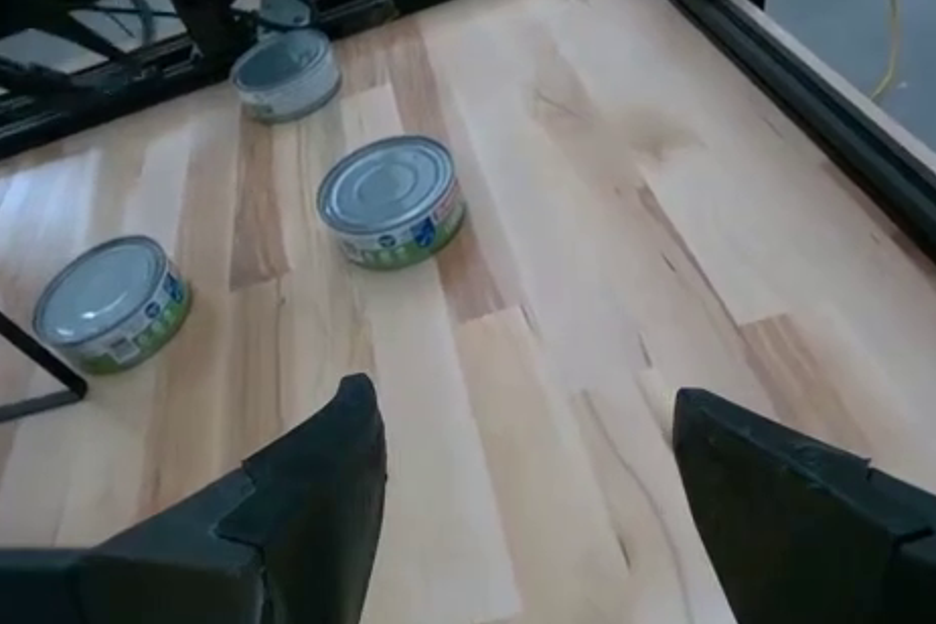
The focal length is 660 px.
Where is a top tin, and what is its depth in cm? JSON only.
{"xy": [387, 183], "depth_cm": 39.2}
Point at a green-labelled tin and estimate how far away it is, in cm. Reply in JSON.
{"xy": [112, 306], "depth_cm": 38.2}
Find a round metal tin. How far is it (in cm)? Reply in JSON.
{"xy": [284, 71], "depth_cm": 52.8}
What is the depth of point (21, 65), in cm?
57.3
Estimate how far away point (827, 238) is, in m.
0.328
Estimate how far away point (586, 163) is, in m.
0.410
